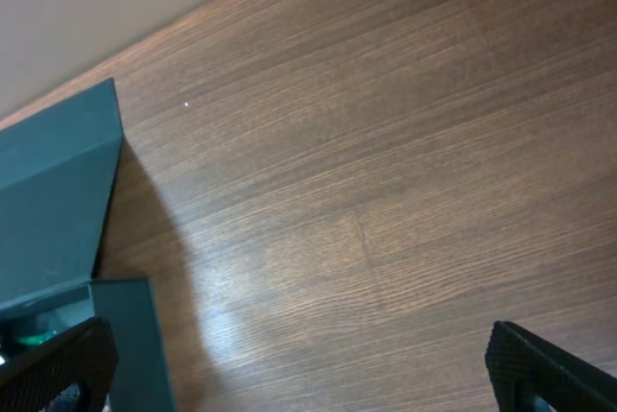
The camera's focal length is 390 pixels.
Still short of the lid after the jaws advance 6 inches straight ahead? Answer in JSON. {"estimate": true}
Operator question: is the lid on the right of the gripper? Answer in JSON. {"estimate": false}
